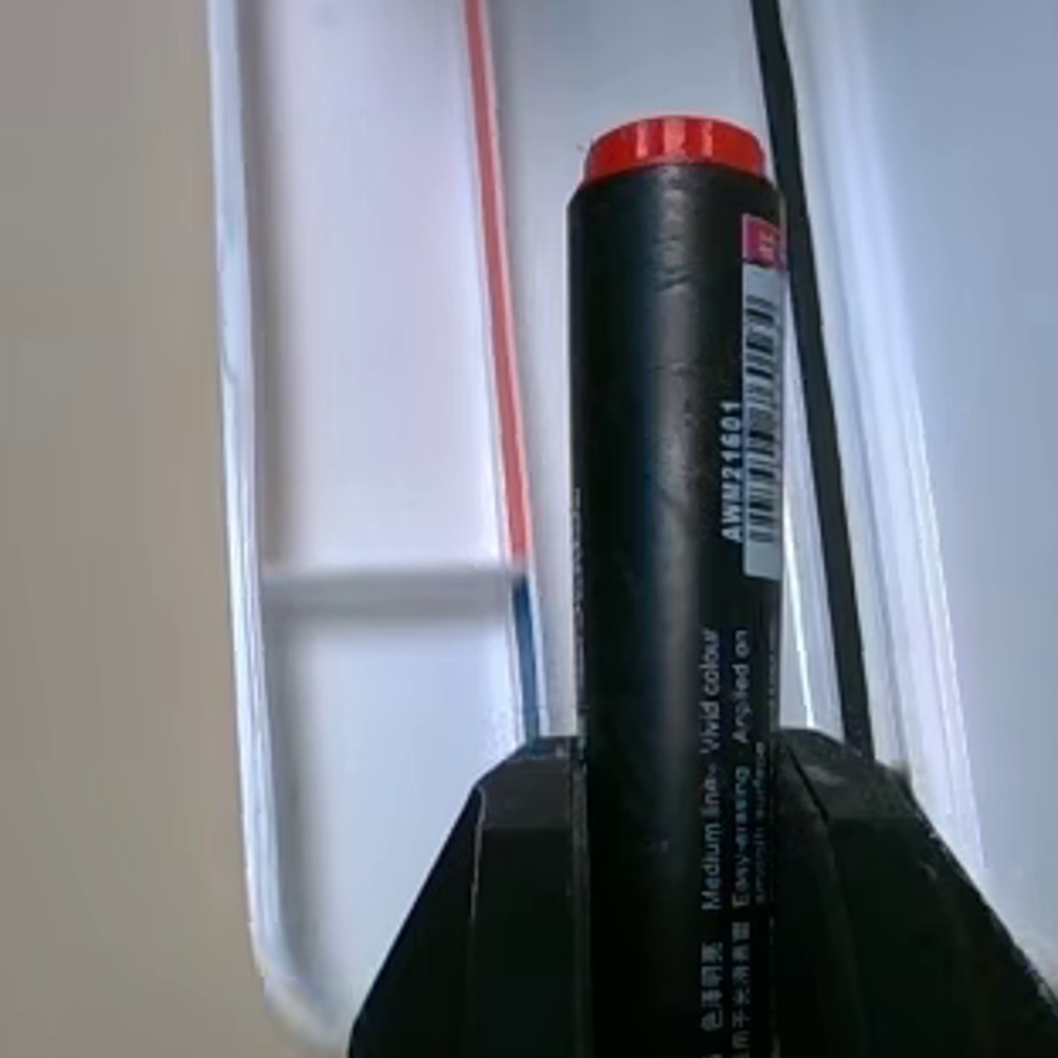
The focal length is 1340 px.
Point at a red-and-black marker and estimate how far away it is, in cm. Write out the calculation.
Position in the image: (676, 245)
Endpoints: (579, 730), (773, 728)
Size in pixels = sqrt((773 - 579)^2 + (730 - 728)^2) = 194 px
Physical size: about 1.6 cm
Depth = focal length * physical size / size in pixels = 1340 * 1.6 / 194 = 11.1 cm
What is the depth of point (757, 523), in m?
0.113
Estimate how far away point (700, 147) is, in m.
0.112
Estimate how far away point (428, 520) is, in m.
0.192
